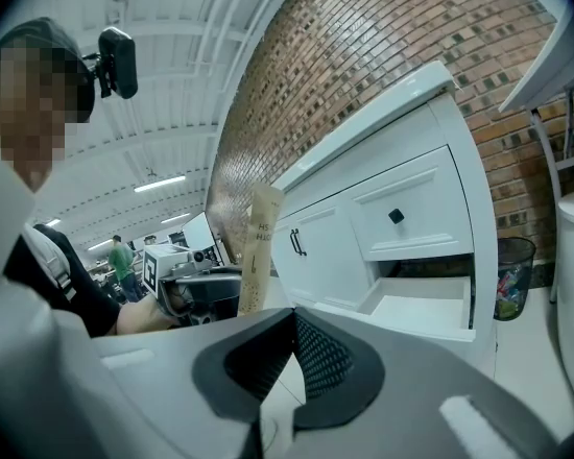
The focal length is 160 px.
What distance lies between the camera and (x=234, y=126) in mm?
1977

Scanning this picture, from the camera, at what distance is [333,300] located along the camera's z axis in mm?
610

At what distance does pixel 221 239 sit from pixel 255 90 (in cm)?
359.5

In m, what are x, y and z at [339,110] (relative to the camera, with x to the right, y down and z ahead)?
(0.305, -0.709, 0.774)

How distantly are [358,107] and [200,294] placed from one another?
1.020 metres

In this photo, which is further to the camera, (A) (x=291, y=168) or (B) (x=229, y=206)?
(B) (x=229, y=206)

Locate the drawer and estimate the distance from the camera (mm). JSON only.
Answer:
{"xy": [417, 302], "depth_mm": 326}

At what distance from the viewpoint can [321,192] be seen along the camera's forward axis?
501 millimetres

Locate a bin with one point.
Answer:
[511, 264]

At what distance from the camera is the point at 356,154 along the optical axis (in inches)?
14.54

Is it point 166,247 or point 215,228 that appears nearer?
point 166,247

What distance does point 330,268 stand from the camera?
0.570 m

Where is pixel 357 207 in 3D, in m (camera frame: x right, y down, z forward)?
(0.195, -0.063, 0.410)

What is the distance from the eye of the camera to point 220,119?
7.322 ft

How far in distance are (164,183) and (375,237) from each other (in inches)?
174.49

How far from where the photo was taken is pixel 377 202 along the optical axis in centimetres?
36.4

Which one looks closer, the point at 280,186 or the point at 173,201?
the point at 280,186

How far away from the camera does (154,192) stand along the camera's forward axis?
10.874ft

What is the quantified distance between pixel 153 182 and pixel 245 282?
444.2 cm
